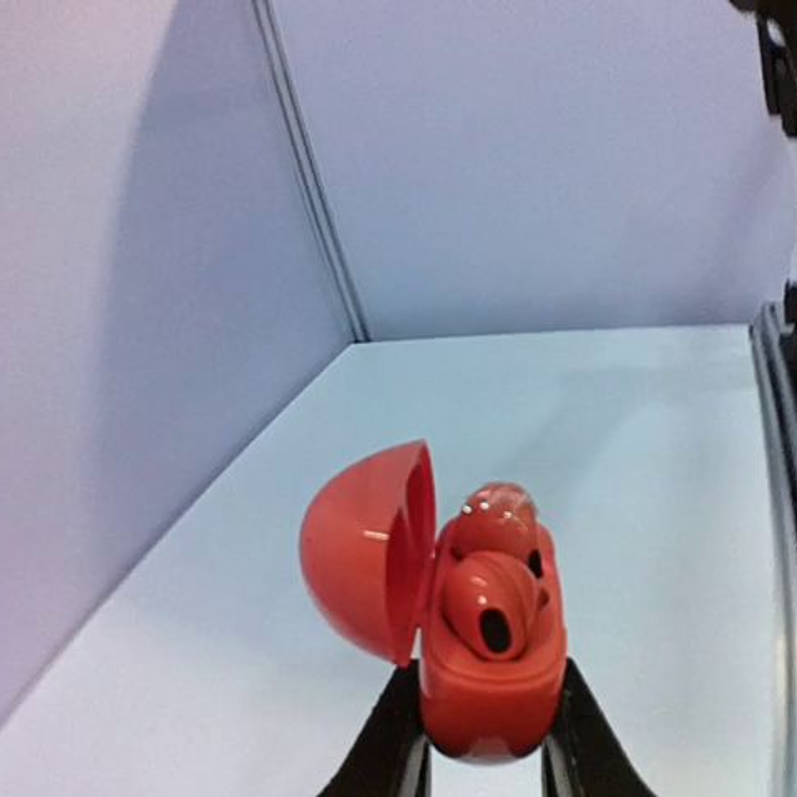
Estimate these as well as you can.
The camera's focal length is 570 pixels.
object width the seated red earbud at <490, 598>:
0.5 in
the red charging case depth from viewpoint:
2.9 in
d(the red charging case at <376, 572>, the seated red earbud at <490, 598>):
0.7 in
